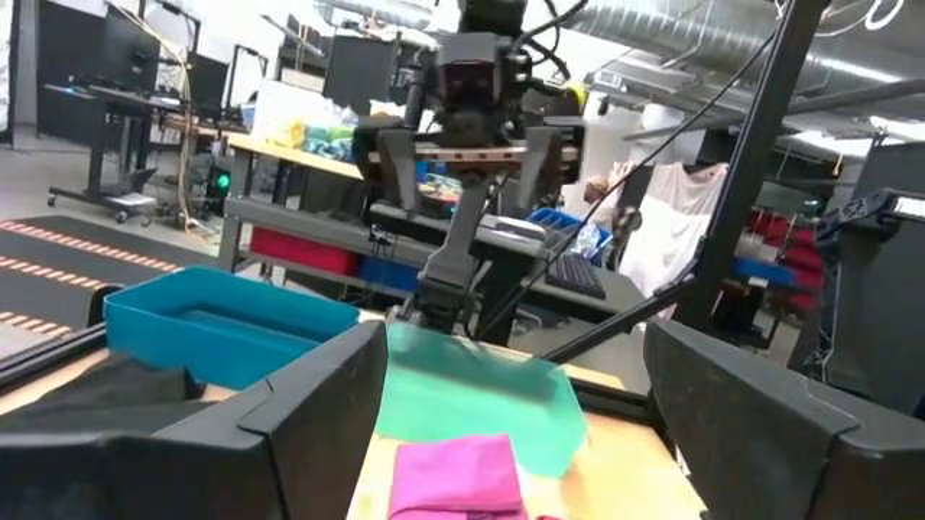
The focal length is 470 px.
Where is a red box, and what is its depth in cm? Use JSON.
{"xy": [275, 244], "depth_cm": 238.4}
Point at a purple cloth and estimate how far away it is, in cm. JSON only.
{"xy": [454, 483], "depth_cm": 41.1}
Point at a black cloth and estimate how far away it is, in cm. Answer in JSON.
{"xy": [126, 396], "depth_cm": 41.7}
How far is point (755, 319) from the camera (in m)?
4.77
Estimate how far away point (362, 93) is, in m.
2.67
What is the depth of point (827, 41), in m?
3.88
